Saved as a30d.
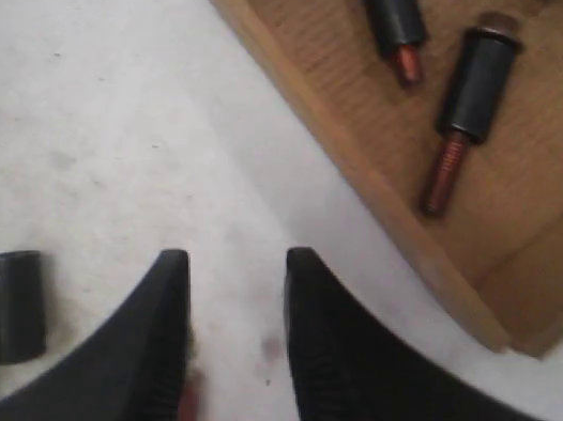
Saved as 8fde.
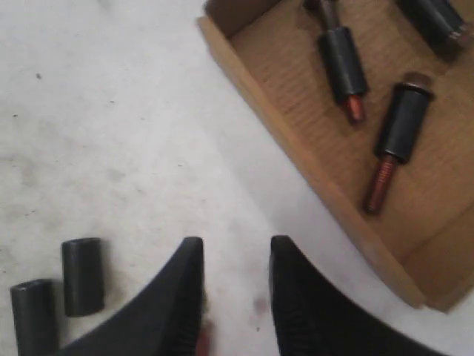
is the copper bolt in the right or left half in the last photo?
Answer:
Right
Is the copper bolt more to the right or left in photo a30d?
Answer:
Right
